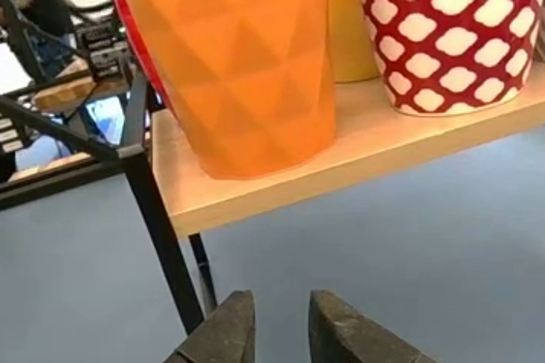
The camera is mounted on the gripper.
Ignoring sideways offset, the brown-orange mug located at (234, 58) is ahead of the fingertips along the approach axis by 4.2 inches.
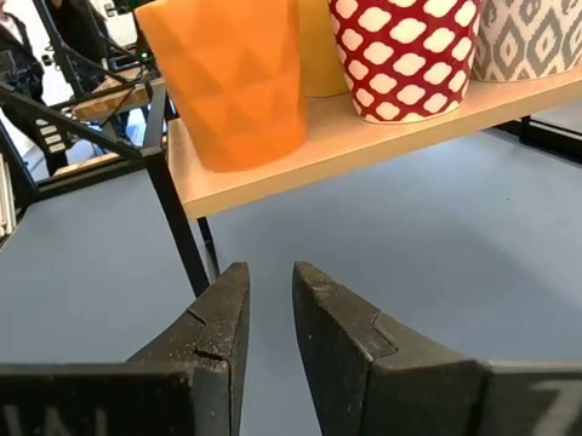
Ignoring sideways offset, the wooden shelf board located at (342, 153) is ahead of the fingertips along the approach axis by 4.8 inches.
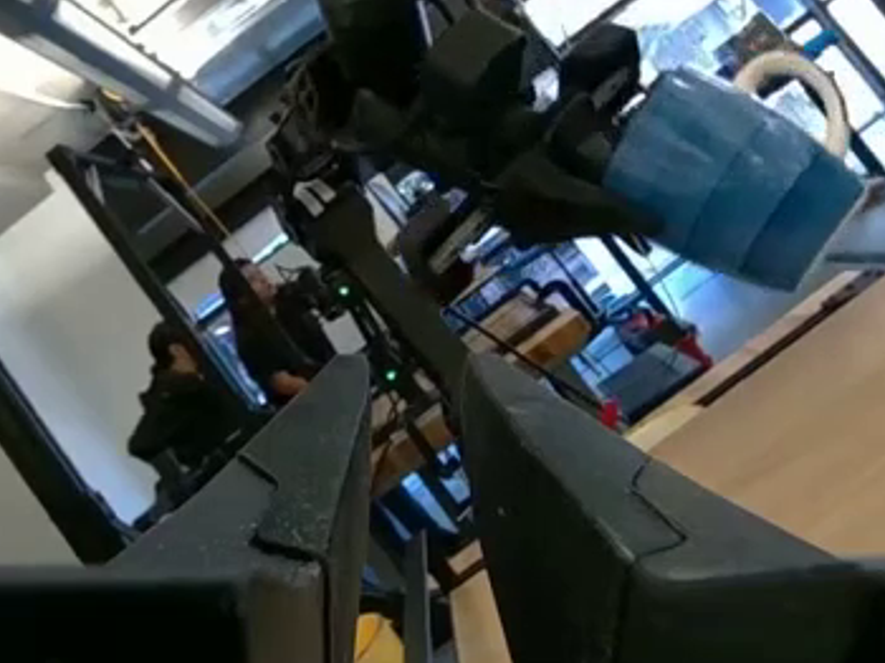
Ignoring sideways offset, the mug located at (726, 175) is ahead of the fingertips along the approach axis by 10.5 inches.
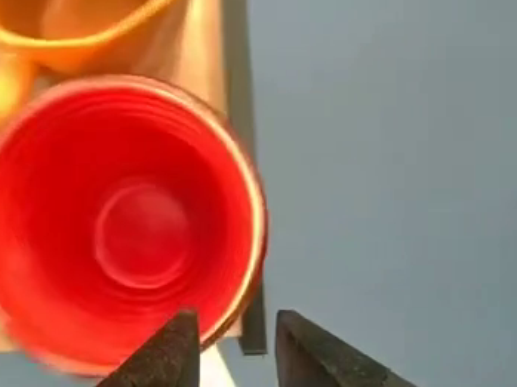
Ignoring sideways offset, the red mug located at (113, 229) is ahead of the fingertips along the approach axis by 3.3 inches.
